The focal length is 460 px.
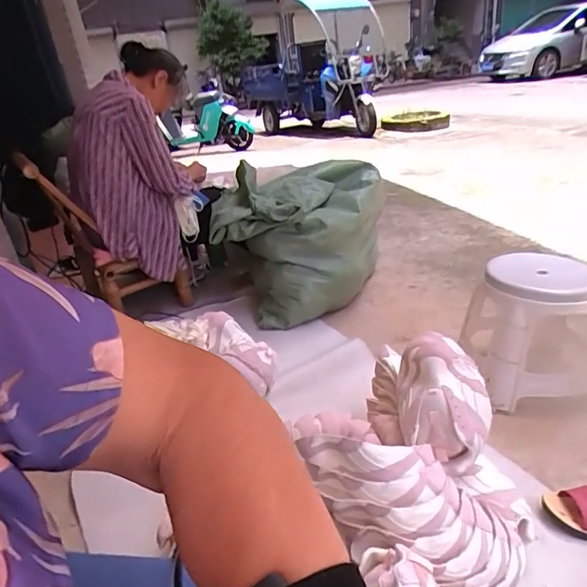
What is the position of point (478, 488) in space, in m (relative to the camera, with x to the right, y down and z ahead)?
(0.302, 0.319, 0.761)

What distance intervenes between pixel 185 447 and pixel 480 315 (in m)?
1.20

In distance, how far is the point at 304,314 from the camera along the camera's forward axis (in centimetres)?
150.7

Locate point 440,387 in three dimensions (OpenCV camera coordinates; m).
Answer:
(0.243, 0.155, 0.769)

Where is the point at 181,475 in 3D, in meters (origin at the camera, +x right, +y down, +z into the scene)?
(-0.055, 0.090, 0.229)

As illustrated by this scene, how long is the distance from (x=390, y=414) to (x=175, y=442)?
74.4cm

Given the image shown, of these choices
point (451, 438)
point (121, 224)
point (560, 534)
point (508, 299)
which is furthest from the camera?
point (121, 224)

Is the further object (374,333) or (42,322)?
(374,333)

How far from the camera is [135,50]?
1379 mm

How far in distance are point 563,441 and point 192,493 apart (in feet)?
3.37

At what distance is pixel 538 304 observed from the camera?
1.00m

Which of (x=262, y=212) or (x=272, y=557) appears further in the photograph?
(x=262, y=212)

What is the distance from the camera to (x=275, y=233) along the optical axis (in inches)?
51.73

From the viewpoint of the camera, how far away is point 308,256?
4.551 ft

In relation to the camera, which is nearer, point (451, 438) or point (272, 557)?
point (272, 557)

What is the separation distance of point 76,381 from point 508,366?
1.05 metres

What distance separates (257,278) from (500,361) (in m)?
0.78

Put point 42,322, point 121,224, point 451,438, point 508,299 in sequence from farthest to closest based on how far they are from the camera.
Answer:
point 121,224 > point 508,299 > point 451,438 > point 42,322

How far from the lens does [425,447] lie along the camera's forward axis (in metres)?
0.70

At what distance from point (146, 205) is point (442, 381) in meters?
1.06

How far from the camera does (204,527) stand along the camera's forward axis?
220mm

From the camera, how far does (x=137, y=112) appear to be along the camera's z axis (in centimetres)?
129.1

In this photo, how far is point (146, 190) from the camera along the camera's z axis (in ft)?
4.67
